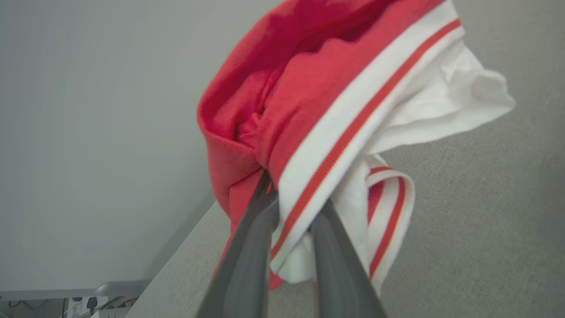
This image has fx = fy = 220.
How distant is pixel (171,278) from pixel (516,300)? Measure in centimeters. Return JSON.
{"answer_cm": 43.6}
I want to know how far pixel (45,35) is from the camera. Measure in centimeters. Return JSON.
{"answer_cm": 26.1}
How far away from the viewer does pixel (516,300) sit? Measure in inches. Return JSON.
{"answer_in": 7.5}
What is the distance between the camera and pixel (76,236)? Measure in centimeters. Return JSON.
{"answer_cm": 41.6}
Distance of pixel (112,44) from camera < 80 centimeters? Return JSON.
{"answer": true}
